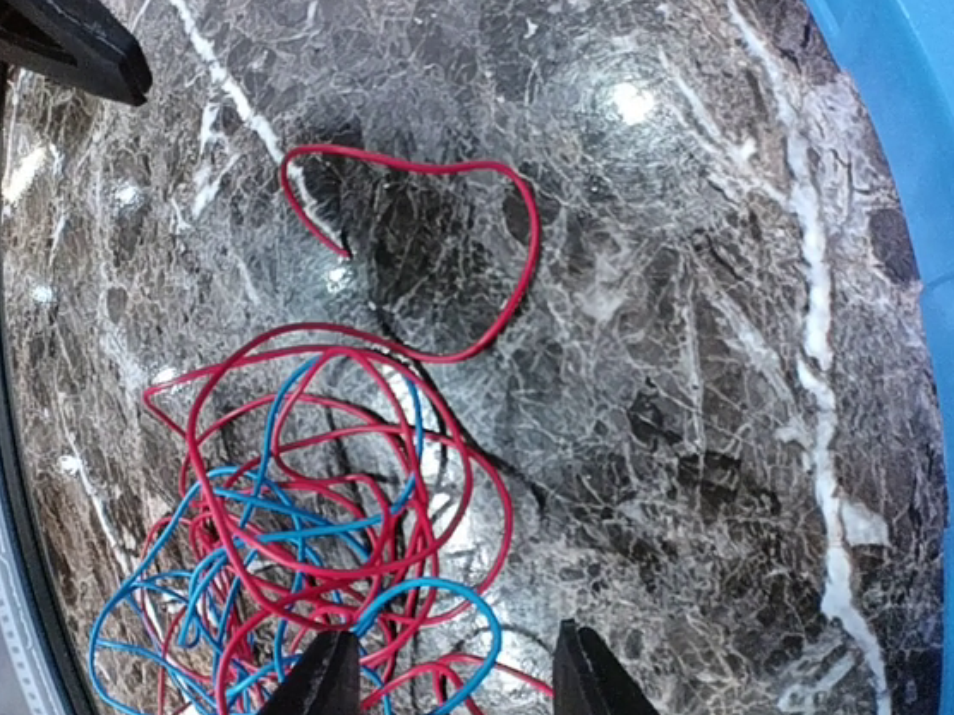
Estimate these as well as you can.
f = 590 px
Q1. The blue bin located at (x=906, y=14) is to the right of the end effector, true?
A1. Yes

